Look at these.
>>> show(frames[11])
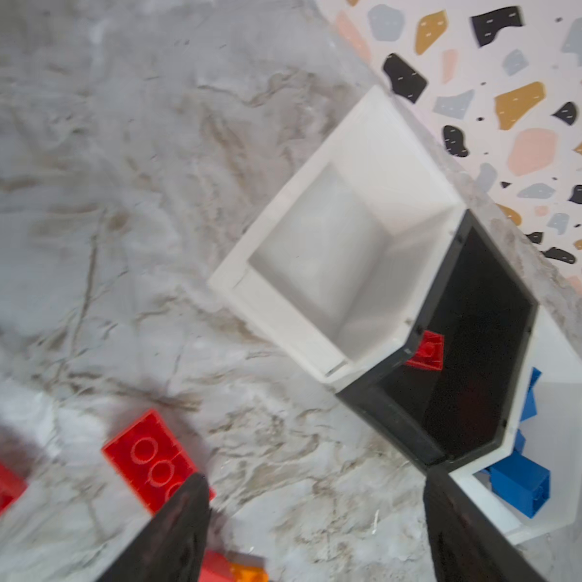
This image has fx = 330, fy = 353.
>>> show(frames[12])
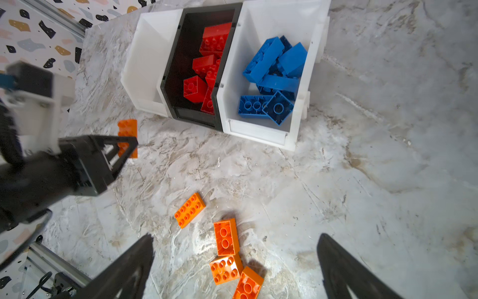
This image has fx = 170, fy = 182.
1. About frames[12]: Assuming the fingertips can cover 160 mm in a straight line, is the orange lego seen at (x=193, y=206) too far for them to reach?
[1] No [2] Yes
[2]
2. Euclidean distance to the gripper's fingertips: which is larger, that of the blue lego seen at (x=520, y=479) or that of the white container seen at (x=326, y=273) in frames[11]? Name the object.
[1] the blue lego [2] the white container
[1]
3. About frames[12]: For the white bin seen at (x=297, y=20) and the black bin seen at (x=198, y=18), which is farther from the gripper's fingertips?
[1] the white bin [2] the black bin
[2]
